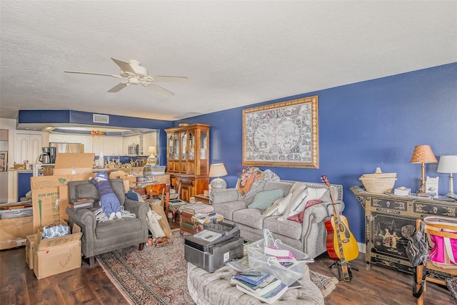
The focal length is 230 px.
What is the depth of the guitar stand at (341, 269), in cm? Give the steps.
Edge pixels: (331, 264), (351, 279)
Actual size ≈ 28.4 cm
Size in pixels = √((351 - 331)² + (279 - 264)²) = 25 px
Depth = focal length · actual size / size in pixels = 230 · 28.4 / 25 = 261.3 cm
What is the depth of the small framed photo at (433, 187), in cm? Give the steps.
Edge pixels: (433, 177), (432, 196)
Actual size ≈ 21.4 cm
Size in pixels = √((433 - 432)² + (196 - 177)²) = 19 px
Depth = focal length · actual size / size in pixels = 230 · 21.4 / 19 = 259.1 cm
